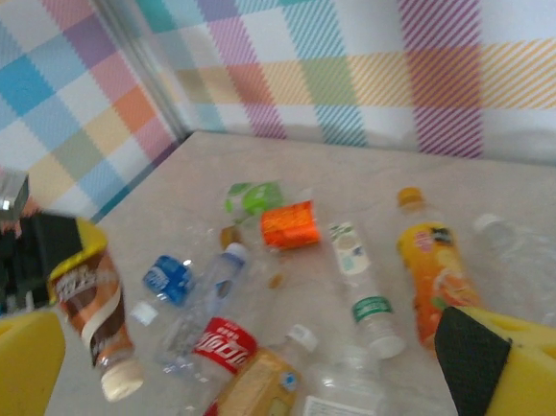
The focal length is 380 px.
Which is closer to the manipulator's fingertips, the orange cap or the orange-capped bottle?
The orange-capped bottle
